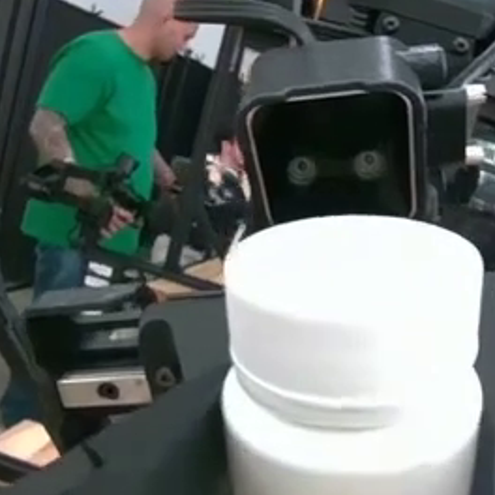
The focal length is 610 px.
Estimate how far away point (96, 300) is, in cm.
16.7
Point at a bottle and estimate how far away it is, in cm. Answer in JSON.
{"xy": [351, 398], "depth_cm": 7.5}
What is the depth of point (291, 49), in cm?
17.1
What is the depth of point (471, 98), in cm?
18.2
